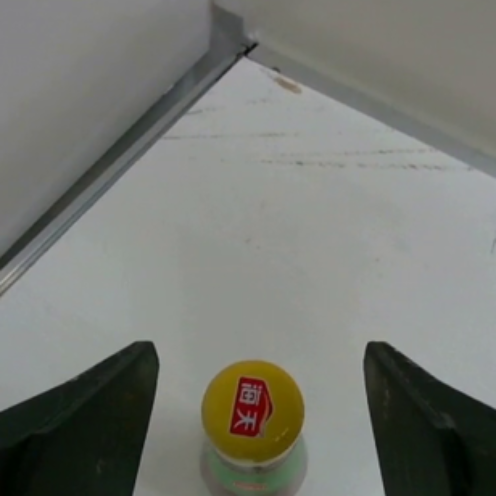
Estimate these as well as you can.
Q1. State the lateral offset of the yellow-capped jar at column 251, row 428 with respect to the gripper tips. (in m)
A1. 0.002 m to the left.

